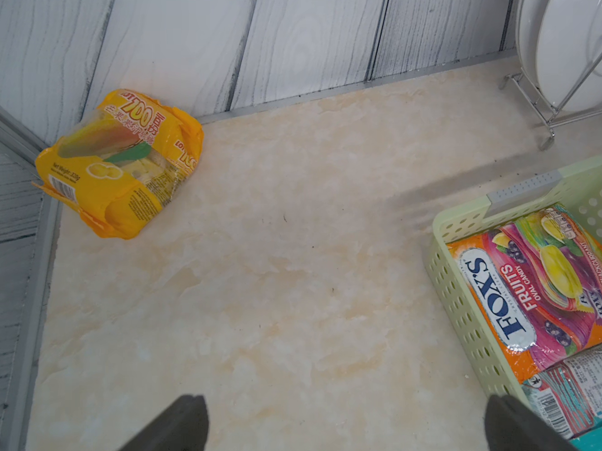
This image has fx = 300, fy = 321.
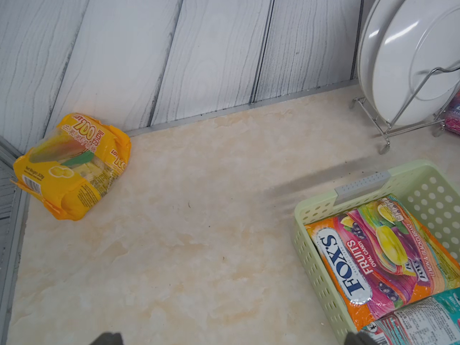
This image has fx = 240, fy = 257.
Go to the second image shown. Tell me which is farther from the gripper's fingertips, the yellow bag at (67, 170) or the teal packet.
the yellow bag

